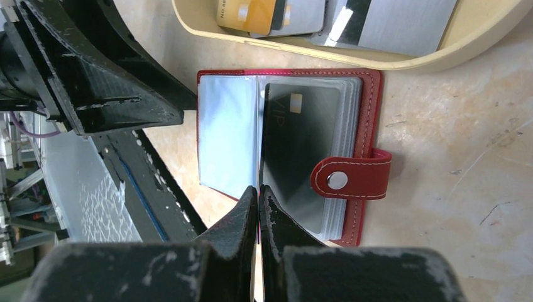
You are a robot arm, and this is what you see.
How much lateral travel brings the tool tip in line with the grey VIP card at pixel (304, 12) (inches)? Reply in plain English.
Seen from the wrist camera, the grey VIP card at pixel (304, 12) is offset from the fingertips by 1.0 inches right.
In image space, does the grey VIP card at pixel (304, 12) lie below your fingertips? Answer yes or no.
No.
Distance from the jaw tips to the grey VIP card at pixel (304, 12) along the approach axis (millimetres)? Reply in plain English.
The remaining forward travel before the fingers are even with the grey VIP card at pixel (304, 12) is 75 millimetres.
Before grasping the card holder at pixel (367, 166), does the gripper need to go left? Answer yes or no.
no
